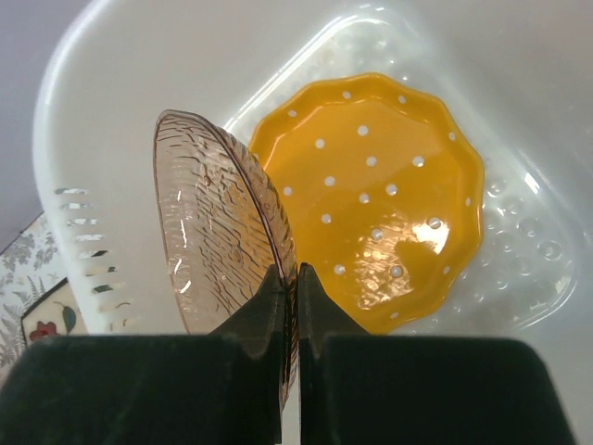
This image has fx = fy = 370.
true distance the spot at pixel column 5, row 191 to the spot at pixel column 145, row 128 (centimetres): 28
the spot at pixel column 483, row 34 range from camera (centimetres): 25
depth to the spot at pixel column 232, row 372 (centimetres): 4
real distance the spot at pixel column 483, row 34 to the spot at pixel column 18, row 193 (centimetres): 52
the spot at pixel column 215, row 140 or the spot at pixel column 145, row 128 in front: spot at pixel column 215, row 140
